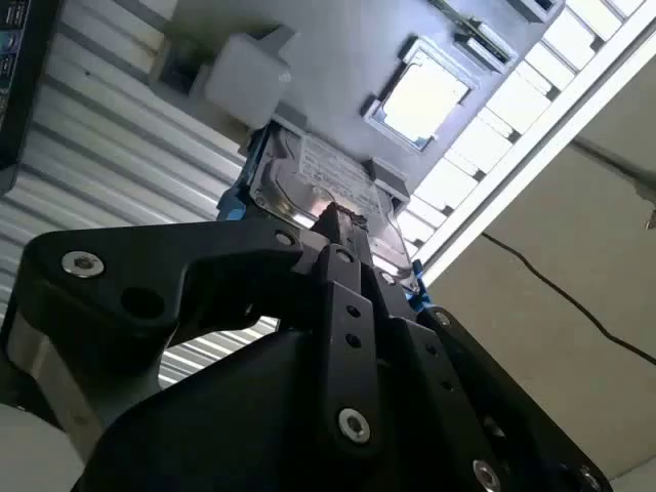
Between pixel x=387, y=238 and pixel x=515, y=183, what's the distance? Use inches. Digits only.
7.1
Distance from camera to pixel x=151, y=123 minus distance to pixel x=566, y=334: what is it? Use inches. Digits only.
-46.3
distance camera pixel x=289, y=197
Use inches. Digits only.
7.5
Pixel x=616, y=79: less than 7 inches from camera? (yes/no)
No.
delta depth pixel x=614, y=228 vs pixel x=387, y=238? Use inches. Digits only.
39.9
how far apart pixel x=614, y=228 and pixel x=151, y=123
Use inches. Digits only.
54.2
